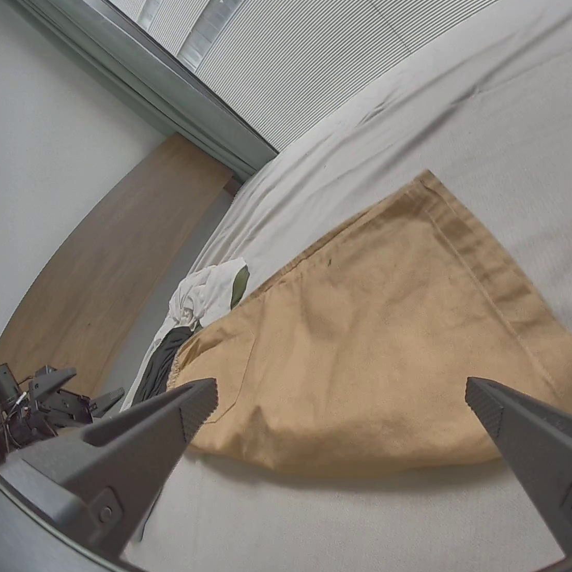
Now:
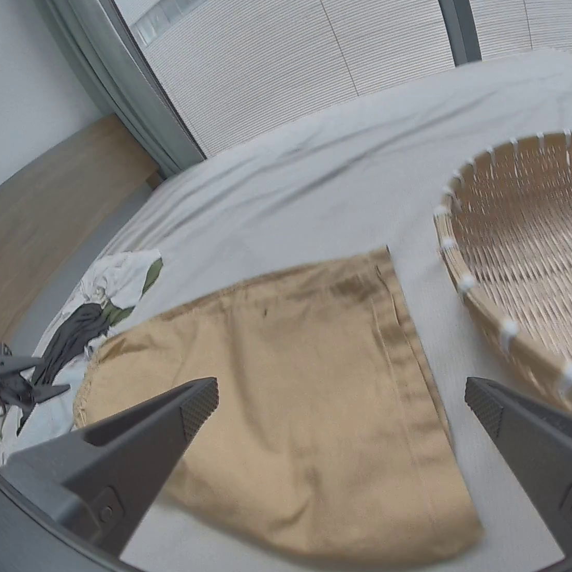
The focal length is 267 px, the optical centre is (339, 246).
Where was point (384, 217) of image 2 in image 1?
[546, 160]
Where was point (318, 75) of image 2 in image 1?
[375, 34]
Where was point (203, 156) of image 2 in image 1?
[276, 152]
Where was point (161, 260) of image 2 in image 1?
[247, 269]
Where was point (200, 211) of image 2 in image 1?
[281, 206]
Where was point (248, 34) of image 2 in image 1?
[287, 13]
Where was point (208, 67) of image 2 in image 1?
[256, 60]
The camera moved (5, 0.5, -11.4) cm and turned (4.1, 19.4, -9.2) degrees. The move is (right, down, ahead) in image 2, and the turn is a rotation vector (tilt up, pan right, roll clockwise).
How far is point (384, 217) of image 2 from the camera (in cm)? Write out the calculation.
Match in image 1: (546, 160)
Lens distortion: too large to triangulate
Estimated depth ≈ 34.6 cm
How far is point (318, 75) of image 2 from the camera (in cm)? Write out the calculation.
Match in image 1: (375, 34)
Lens distortion: too large to triangulate
Estimated depth ≈ 105.5 cm
